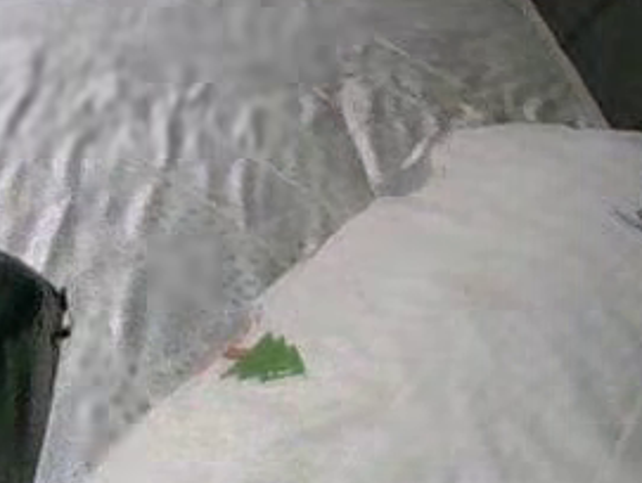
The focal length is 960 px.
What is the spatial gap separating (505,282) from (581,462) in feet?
0.399

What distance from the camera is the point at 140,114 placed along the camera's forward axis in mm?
930

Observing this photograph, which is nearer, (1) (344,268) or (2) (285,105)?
(1) (344,268)

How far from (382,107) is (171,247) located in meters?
0.379

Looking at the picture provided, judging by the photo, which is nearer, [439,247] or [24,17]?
[439,247]

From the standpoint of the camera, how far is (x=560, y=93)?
1.205m

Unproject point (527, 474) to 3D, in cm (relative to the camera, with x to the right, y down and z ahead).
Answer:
(8.8, 10.0, 41.5)

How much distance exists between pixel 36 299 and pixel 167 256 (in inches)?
26.24

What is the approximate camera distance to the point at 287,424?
0.439 meters

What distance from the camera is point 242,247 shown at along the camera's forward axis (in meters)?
0.786

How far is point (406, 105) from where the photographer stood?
1077mm

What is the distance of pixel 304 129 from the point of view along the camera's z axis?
3.205ft

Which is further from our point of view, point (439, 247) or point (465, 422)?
point (439, 247)

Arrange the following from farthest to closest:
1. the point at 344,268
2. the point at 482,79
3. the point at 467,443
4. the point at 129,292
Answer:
the point at 482,79 > the point at 129,292 > the point at 344,268 > the point at 467,443

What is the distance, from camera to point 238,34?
1133mm

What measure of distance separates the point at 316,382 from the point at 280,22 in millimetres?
804

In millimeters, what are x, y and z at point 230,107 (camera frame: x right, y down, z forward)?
(-92, -134, 980)

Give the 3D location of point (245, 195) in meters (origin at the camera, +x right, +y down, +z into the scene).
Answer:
(-0.068, -0.039, 0.852)

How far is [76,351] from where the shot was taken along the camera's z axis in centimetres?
64.1

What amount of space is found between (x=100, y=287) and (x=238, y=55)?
1.494 feet

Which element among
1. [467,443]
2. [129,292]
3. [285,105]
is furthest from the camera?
[285,105]

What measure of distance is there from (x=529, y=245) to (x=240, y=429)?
0.211m

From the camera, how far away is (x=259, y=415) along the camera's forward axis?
44.7 cm
